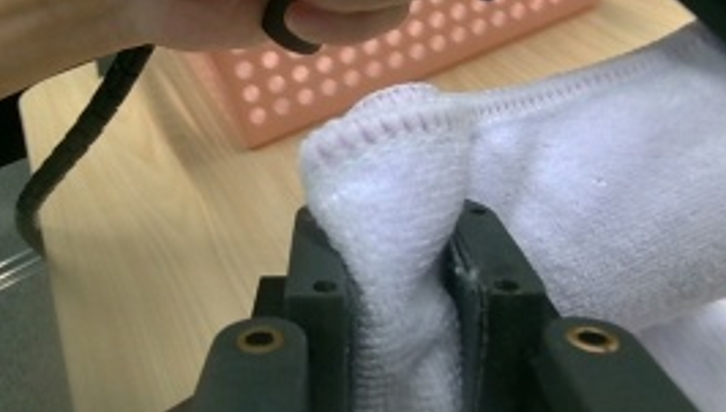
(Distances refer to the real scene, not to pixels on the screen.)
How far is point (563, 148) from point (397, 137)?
1.60 inches

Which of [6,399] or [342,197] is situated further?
[6,399]

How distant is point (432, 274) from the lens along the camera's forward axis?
93 mm

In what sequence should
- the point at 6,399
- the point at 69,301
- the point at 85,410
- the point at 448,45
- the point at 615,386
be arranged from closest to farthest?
the point at 615,386
the point at 85,410
the point at 69,301
the point at 448,45
the point at 6,399

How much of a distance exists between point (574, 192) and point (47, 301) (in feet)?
4.272

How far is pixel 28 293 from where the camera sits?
121.8 centimetres

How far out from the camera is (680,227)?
11.4 centimetres

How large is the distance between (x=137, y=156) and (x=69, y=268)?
0.303 ft

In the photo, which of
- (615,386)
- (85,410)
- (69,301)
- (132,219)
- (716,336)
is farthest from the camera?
(132,219)

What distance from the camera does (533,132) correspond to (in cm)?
12.0

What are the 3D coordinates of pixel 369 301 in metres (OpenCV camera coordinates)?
(0.001, 0.014, 0.087)

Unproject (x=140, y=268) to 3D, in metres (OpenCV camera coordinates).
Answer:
(-0.112, 0.031, 0.292)

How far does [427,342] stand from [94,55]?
5.94 inches

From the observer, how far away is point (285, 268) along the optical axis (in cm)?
27.9

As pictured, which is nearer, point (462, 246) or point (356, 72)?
point (462, 246)

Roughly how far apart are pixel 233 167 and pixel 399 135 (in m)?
0.263

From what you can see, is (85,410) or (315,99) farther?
(315,99)

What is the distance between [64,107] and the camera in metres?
0.426

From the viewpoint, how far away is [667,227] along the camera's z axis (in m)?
0.109

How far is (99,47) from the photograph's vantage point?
0.594ft

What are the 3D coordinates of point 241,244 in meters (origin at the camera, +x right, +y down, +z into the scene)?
(-0.061, 0.019, 0.296)

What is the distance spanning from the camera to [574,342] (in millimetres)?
69

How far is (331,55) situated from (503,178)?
24.3 cm
